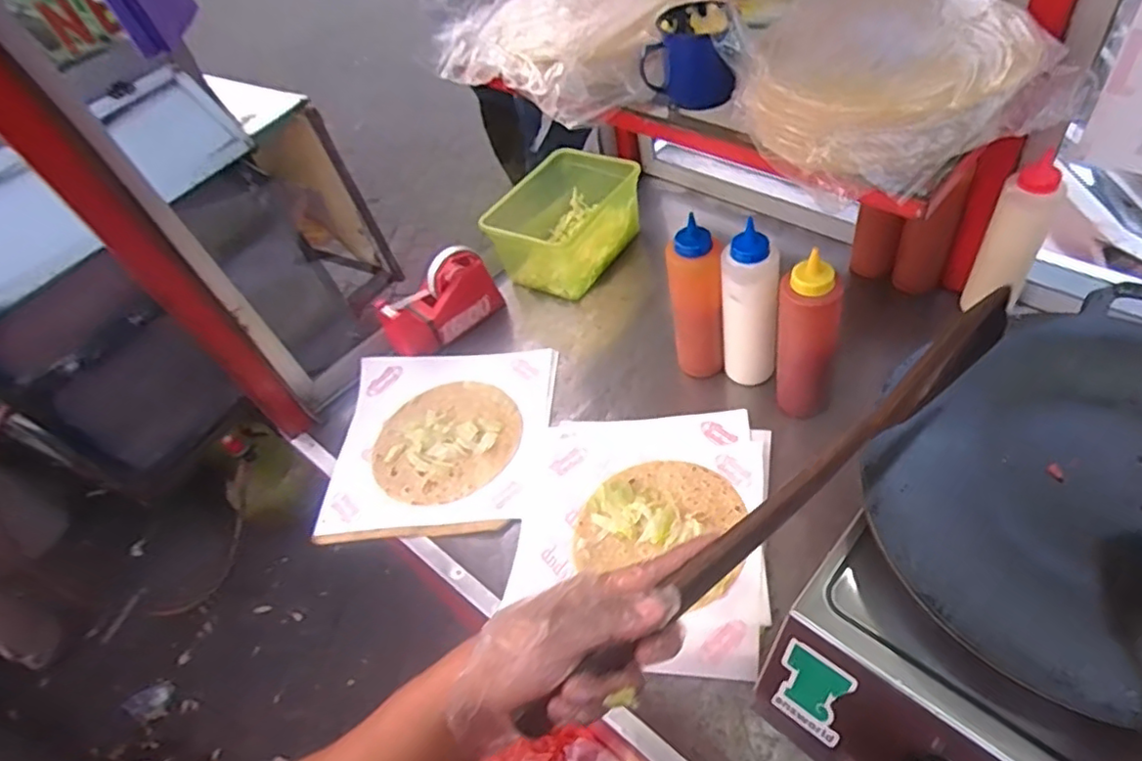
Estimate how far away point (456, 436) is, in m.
0.750
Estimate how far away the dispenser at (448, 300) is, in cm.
83.7
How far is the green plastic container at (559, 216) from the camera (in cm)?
93.2
